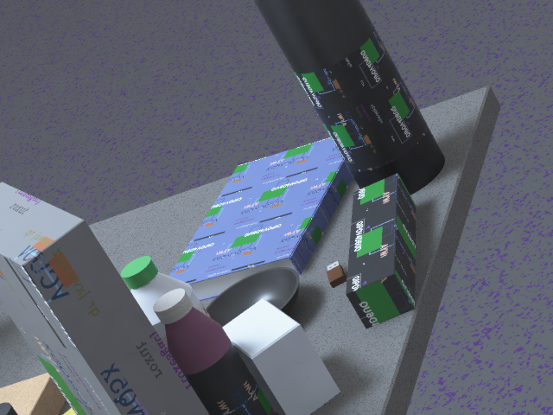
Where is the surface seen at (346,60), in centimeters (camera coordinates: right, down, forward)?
(6.5, -13.7, 175.2)

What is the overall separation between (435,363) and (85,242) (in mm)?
1822

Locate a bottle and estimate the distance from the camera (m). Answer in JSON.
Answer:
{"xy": [209, 359], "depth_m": 1.518}

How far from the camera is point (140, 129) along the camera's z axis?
4.82 metres

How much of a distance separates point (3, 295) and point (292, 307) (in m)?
0.31

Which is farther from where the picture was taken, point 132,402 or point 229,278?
point 229,278

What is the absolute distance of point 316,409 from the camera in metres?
1.55

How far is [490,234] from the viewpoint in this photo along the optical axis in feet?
11.14

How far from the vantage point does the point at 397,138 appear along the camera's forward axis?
1.79 metres

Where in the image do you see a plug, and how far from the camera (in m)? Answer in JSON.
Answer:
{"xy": [335, 274], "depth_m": 1.732}

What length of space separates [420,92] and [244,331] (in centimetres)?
258.6

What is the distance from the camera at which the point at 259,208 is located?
1.91 m

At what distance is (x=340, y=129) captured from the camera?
179.1cm

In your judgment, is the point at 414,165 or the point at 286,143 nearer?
the point at 414,165

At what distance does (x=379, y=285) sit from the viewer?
160.9 cm

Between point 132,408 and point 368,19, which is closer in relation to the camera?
point 132,408

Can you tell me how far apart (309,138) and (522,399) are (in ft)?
4.64

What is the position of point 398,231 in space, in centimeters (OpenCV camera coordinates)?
(10.9, 2.1, 167.8)

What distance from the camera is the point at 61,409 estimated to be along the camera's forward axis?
1.80 meters
